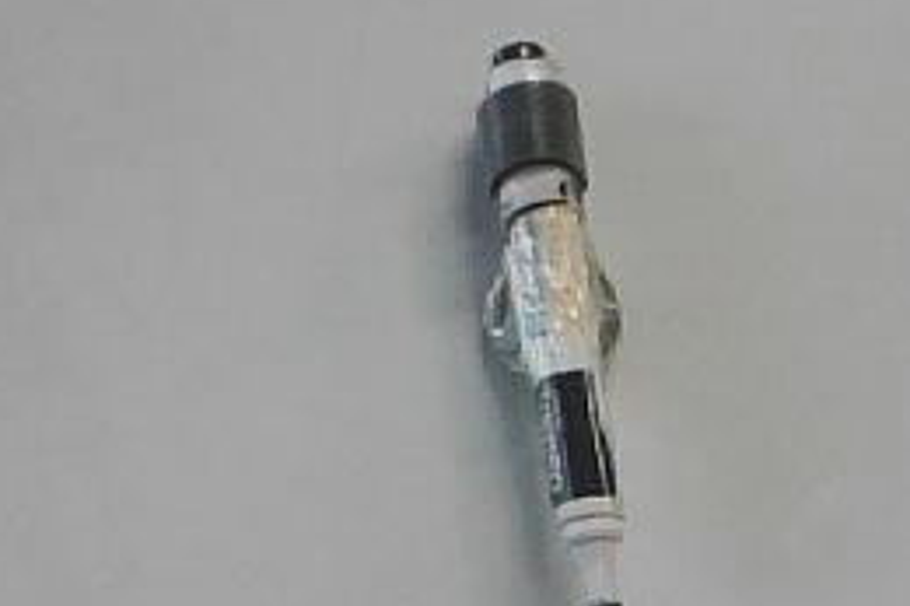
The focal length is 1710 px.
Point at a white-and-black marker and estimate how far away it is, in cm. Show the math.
Position in the image: (551, 310)
Endpoints: (539, 45), (564, 542)
Apparent span = sqrt((564 - 539)^2 + (542 - 45)^2) = 498 px
Real span ≈ 11.4 cm
Distance = focal length * real span / apparent span = 1710 * 11.4 / 498 = 39.1 cm
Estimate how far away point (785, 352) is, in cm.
39.1
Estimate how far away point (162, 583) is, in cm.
38.5
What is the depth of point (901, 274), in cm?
39.4
